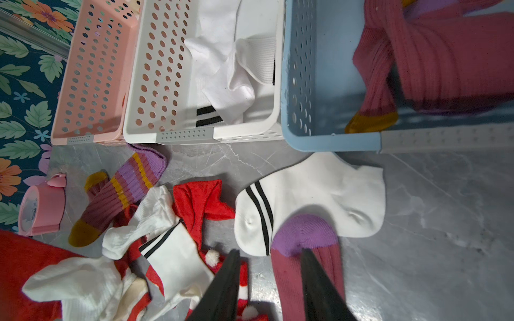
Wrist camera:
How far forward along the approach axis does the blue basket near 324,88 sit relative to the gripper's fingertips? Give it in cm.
16.2 cm.
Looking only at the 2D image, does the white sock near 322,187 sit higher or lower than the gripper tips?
Higher.
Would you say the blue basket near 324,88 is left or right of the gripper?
Right.
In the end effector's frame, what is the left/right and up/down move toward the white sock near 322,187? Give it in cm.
Right 6.1 cm, then down 3.0 cm.
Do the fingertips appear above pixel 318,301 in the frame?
Yes.
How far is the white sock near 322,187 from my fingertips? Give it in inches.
4.8 in.
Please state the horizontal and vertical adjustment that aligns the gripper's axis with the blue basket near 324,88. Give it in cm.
Right 6.8 cm, then up 5.9 cm.
